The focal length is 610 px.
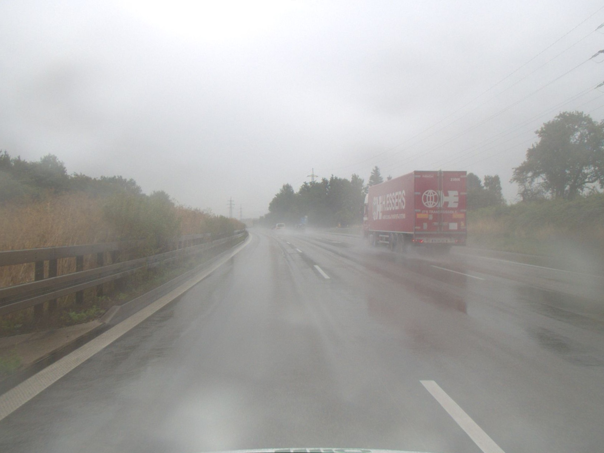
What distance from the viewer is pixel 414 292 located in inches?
1130

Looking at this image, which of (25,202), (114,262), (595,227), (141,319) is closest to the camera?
(141,319)

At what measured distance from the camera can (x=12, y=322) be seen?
30.0 feet

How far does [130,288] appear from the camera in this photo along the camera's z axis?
14272 mm

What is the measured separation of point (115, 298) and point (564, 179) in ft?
247

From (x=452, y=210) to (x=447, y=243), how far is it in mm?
1474

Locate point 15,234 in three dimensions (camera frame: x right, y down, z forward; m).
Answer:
(-4.48, 0.12, 9.45)

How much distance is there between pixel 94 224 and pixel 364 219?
18.7 meters

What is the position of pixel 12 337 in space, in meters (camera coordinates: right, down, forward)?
(-4.06, 1.48, 8.49)

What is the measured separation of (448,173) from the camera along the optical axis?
28.8 m

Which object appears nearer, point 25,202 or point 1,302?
point 1,302

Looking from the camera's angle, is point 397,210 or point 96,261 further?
point 397,210

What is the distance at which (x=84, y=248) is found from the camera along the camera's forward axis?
1056 centimetres

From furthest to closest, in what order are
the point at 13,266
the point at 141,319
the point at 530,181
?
the point at 530,181, the point at 141,319, the point at 13,266

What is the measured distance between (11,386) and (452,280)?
81.3ft

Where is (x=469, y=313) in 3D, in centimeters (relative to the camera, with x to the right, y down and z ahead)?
(785, 391, 2873)

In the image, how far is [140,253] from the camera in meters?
14.4

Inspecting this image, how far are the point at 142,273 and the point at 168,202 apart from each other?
4660 mm

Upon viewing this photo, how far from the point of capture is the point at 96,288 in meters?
12.9

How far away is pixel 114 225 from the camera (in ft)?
44.5

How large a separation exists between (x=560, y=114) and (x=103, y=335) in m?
79.6

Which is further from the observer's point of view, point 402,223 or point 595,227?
point 595,227

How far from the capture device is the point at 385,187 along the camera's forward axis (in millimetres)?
28873
